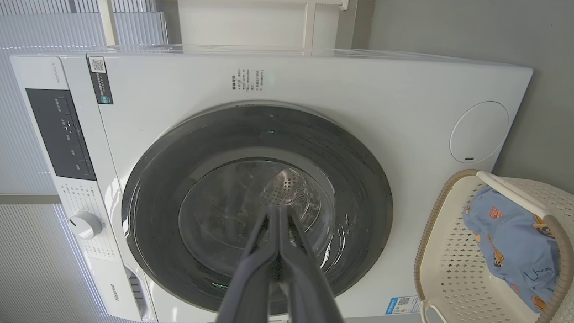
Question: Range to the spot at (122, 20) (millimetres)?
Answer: ~1040 millimetres

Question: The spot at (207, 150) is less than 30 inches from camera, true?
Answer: yes

